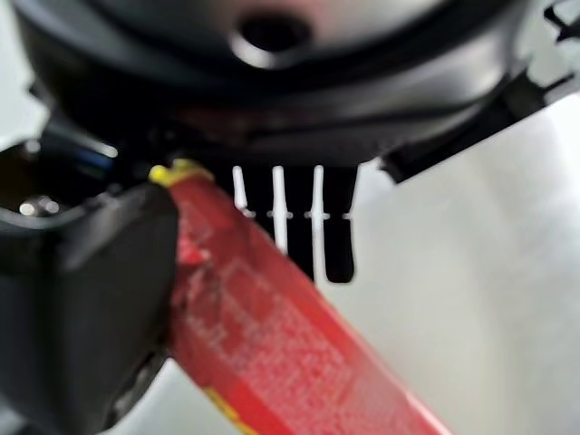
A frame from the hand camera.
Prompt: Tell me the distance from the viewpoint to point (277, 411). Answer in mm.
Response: about 99 mm

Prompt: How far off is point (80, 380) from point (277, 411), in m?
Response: about 0.065 m

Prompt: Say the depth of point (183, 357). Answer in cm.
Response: about 9.2 cm

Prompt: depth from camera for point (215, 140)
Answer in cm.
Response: about 7.0 cm

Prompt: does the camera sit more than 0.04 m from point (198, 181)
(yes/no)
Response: yes

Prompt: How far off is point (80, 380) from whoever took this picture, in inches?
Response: about 2.4 in

